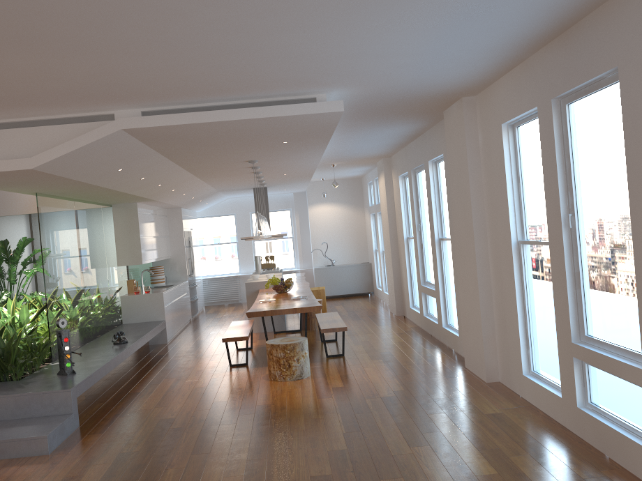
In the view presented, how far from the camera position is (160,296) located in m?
9.74

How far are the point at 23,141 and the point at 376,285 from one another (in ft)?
31.3

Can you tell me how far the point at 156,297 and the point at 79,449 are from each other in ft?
16.2

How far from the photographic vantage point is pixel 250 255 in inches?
586

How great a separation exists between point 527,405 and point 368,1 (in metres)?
3.54

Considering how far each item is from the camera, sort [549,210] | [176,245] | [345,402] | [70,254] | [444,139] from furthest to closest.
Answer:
[176,245] → [70,254] → [444,139] → [345,402] → [549,210]

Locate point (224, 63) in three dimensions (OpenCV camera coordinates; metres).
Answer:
(-0.63, -1.15, 3.99)

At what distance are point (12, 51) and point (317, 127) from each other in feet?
9.49

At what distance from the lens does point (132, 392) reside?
6661 mm

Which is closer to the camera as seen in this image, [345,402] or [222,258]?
[345,402]

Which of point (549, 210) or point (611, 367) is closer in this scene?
point (611, 367)

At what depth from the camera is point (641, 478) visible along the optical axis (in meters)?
3.57

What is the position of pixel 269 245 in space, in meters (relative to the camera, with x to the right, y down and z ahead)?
(-1.25, 0.11, 15.01)

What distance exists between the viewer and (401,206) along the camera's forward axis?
32.7 ft

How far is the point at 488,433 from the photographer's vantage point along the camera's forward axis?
4.51 metres

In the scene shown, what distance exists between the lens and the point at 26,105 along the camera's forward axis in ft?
15.1

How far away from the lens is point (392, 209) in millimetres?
10581

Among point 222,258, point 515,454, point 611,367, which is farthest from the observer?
point 222,258

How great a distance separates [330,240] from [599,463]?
35.5ft

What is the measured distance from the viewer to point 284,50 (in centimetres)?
382

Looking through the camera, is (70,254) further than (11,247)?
No

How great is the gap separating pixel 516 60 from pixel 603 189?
1.32 m

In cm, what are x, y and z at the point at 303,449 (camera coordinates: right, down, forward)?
(-13, 152, 450)
